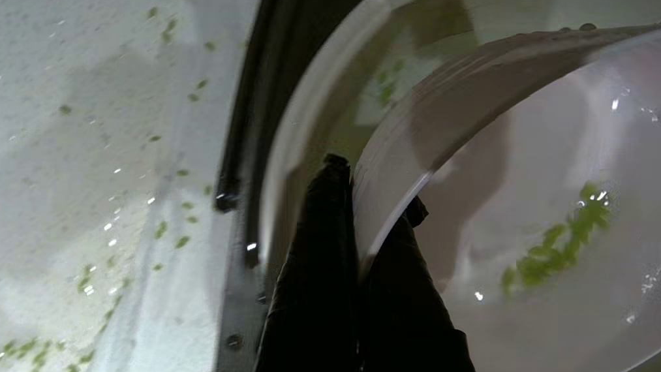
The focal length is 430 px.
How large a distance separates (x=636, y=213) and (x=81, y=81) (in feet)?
0.997

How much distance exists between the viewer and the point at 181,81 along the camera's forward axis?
28.8 centimetres

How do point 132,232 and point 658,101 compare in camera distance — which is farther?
point 132,232

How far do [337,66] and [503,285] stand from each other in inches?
4.25

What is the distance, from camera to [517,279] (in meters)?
0.160

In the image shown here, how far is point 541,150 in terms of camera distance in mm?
143

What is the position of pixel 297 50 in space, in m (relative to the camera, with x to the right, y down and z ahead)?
(-0.014, -0.057, 0.184)

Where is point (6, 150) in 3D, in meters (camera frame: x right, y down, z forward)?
(-0.218, -0.024, 0.275)

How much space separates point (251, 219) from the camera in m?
0.191

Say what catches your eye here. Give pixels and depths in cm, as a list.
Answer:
- bowl (558,248): 15.6 cm

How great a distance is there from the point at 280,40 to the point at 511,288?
0.136 m

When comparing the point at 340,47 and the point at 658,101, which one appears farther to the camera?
the point at 340,47

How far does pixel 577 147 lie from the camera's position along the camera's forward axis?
0.470 feet

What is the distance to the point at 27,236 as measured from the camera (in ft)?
0.936

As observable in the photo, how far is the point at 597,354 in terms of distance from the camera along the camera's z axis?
150 millimetres

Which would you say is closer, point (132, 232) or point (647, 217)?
point (647, 217)

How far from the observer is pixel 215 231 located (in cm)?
32.0

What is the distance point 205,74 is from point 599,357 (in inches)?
10.41
